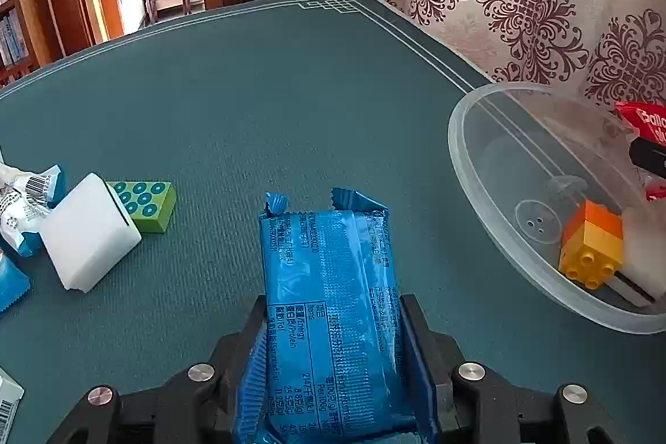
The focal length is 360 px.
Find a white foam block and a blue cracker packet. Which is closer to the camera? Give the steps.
White foam block: at (89, 232), depth ≈ 15.1 cm
Blue cracker packet: at (335, 387), depth ≈ 9.4 cm
Compare the depths: 9.4 < 15.1
Answer: blue cracker packet
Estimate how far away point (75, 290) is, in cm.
16.2
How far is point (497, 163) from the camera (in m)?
0.243
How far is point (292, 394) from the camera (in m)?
0.093
